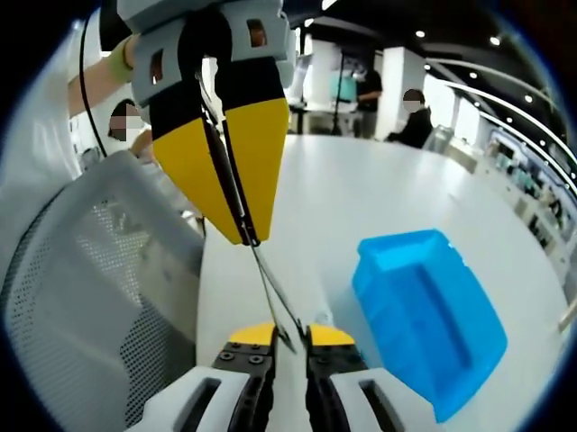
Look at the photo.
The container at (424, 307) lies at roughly 16.2 centimeters from the camera.
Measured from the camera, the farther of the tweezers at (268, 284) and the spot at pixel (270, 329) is the tweezers at (268, 284).
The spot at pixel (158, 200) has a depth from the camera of 17.3 centimeters.
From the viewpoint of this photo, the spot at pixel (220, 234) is 24.6 centimeters away.
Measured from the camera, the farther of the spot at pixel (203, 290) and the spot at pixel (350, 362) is the spot at pixel (203, 290).
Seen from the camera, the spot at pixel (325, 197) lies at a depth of 32.5 centimeters.
